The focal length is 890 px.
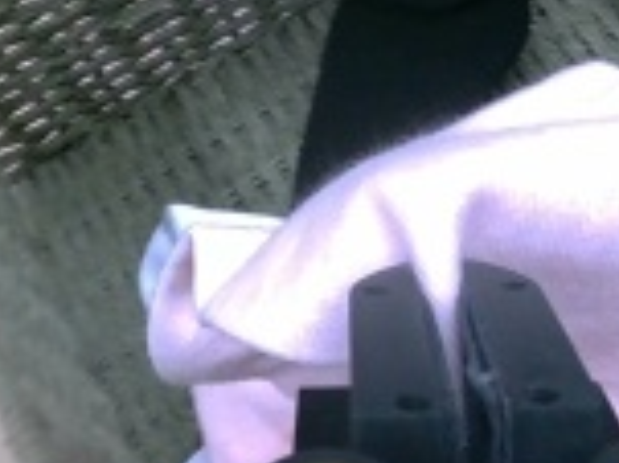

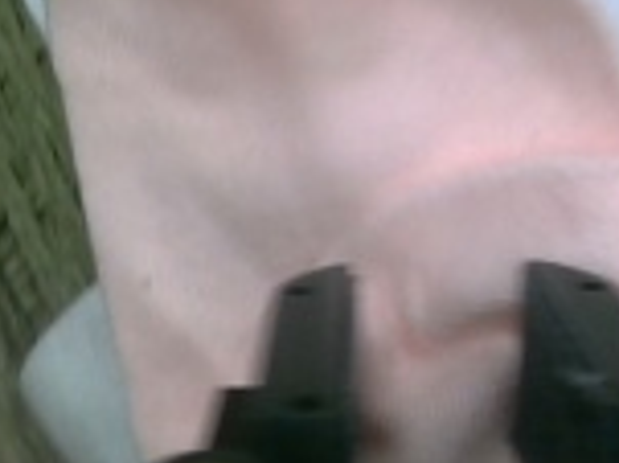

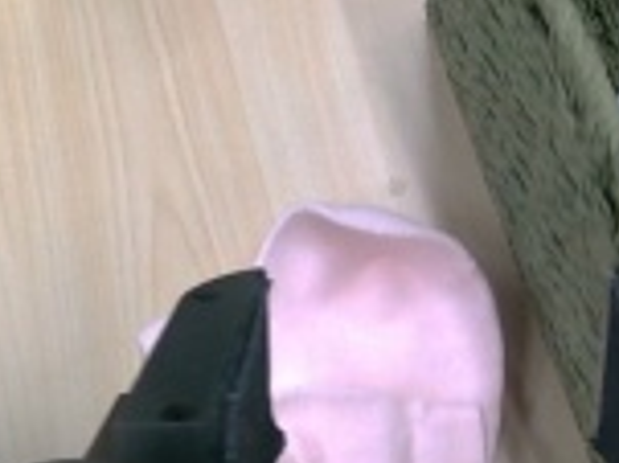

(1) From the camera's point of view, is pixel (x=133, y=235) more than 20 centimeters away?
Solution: Yes.
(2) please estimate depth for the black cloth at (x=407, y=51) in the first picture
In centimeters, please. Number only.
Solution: 34.3
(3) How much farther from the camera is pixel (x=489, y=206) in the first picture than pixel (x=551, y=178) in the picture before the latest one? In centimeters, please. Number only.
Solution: 3.6
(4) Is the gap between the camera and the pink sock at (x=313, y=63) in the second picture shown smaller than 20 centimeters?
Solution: Yes.
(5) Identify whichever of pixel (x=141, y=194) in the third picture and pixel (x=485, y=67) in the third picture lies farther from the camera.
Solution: pixel (x=141, y=194) in the third picture
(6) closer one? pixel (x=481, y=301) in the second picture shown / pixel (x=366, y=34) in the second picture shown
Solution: pixel (x=481, y=301) in the second picture shown
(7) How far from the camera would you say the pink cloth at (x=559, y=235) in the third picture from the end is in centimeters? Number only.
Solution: 13.0
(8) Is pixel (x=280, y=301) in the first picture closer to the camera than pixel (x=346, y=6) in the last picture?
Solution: Yes.
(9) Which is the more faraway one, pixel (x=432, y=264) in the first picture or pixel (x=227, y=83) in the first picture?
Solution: pixel (x=227, y=83) in the first picture
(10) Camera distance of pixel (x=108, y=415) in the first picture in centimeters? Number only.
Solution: 29.1
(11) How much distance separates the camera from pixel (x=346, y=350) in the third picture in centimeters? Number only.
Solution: 27.9
